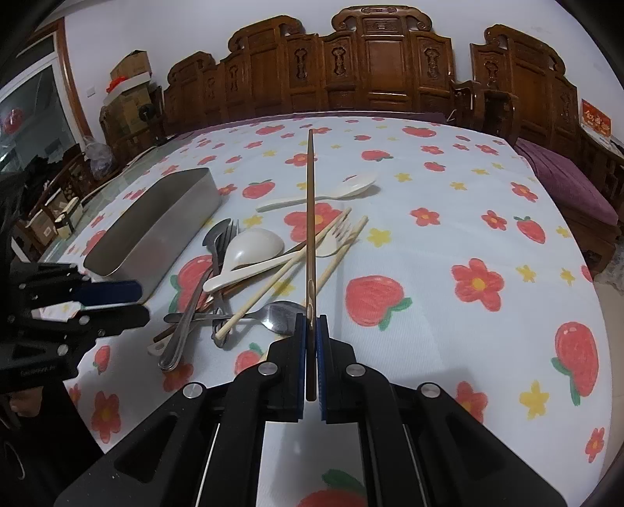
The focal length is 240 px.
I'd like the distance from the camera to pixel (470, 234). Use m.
approximately 0.214 m
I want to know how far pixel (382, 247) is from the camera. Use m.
approximately 0.221 m
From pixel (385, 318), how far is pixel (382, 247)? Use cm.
approximately 7.6 cm
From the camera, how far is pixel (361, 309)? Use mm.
approximately 180 mm
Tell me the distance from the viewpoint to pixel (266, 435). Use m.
approximately 0.125 m
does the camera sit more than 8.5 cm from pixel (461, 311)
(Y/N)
Y
